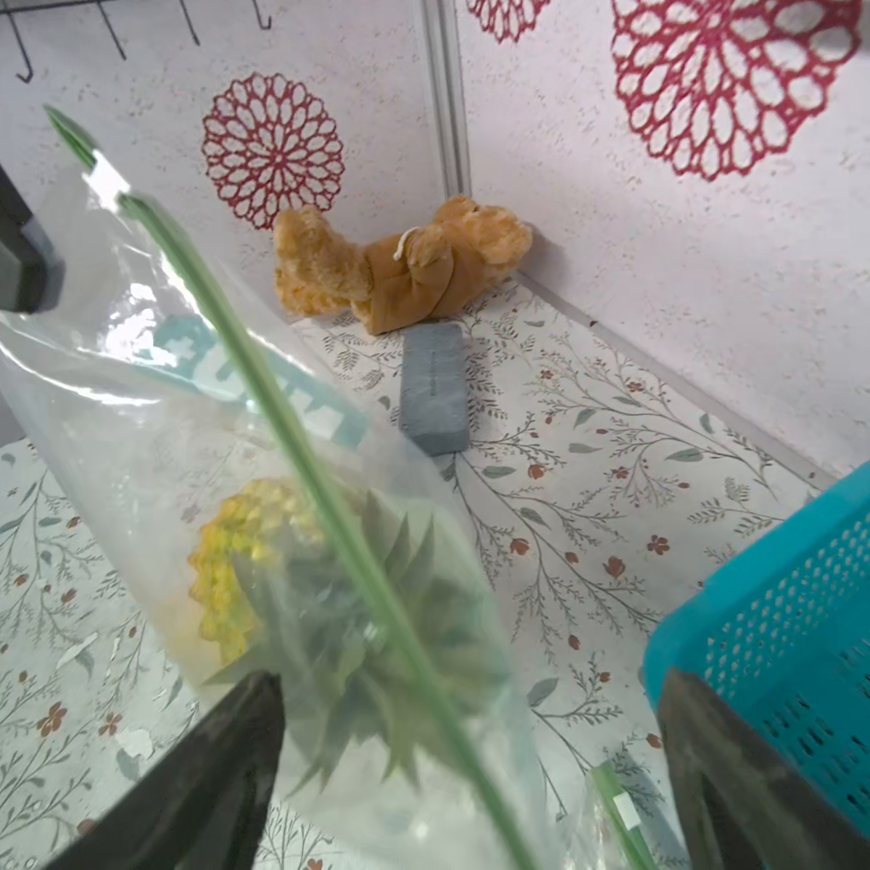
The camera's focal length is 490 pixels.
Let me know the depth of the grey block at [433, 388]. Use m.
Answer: 0.487 m.
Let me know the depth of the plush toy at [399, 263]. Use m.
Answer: 0.545 m.
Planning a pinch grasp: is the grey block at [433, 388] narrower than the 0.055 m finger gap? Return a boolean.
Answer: False
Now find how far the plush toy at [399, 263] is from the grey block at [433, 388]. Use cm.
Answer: 15.3 cm.
